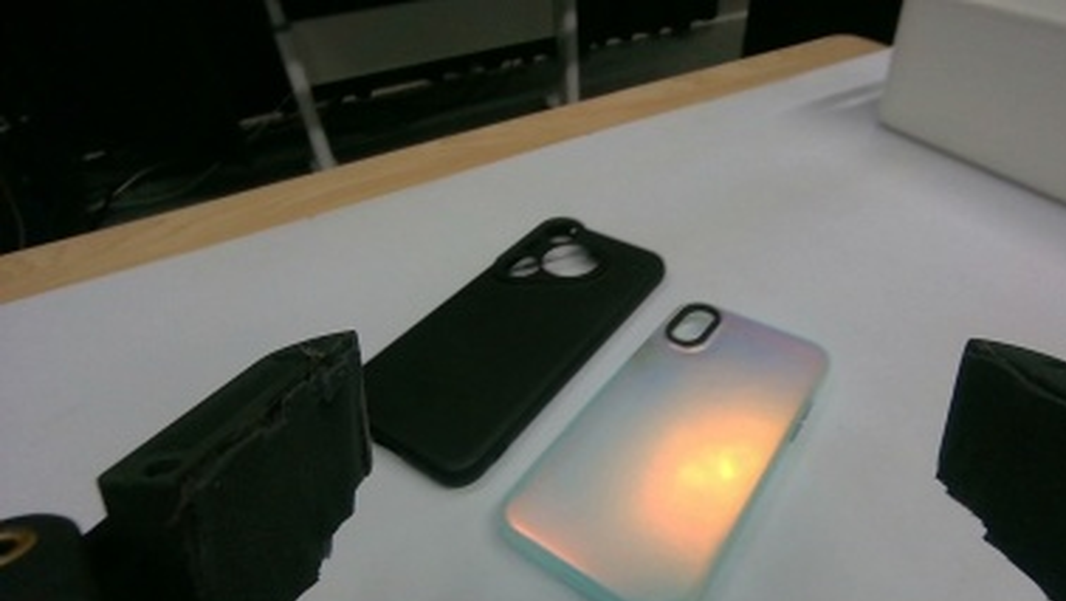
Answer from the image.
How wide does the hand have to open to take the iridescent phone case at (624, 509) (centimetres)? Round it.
8 centimetres

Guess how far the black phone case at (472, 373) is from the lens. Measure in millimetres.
259 millimetres

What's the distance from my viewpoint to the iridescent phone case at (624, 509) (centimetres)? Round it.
22 centimetres

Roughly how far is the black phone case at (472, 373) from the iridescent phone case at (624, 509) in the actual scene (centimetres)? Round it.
9 centimetres

